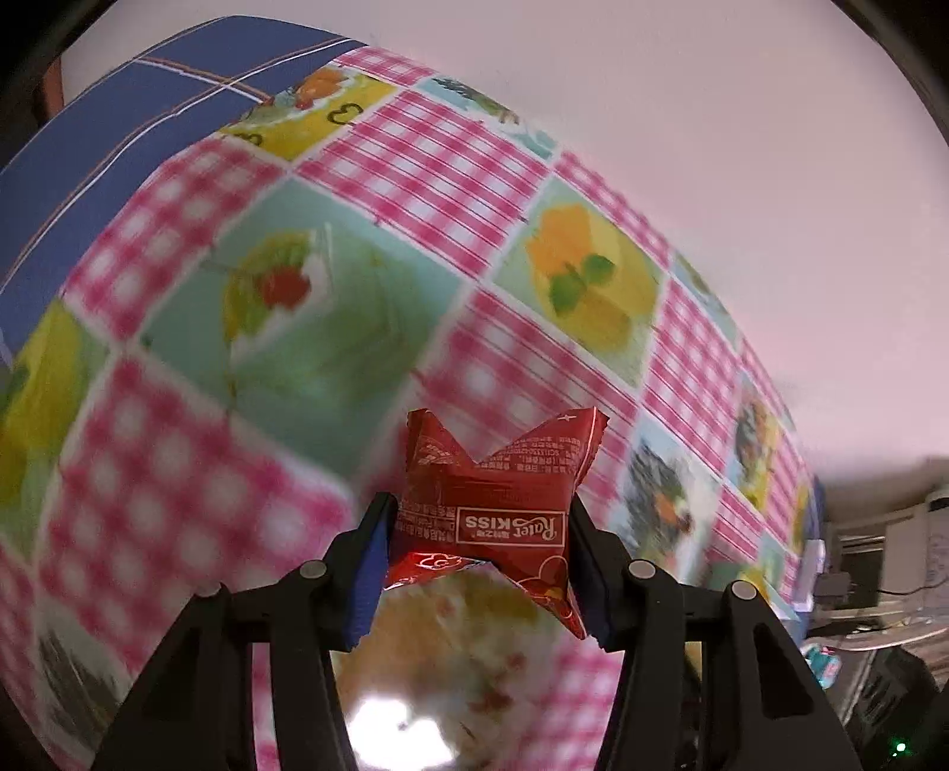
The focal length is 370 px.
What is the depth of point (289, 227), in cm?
14.1
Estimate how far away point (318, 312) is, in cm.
14.1
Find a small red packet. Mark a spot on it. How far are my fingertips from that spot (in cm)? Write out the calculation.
Where the fingertips would meet: at (472, 502), depth ≈ 13.1 cm
Small red packet: at (499, 509), depth ≈ 8.9 cm
Ahead = object depth - fingertip depth = 8.9 - 13.1 = -4.2 cm
Right of the fingertips ≈ 0.7 cm
Down from the fingertips ≈ -0.9 cm
Distance = √(ahead² + right² + down²) = √((-4.2)² + 0.7² + (-0.9)²) = 4.4 cm
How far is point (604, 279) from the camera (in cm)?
21.7
